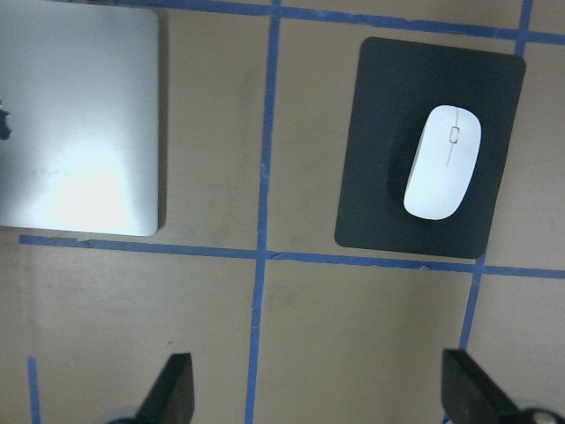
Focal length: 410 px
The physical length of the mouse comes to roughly 4.4 inches.
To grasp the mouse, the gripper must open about 2.4 inches.
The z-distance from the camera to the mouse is 15.6 inches.
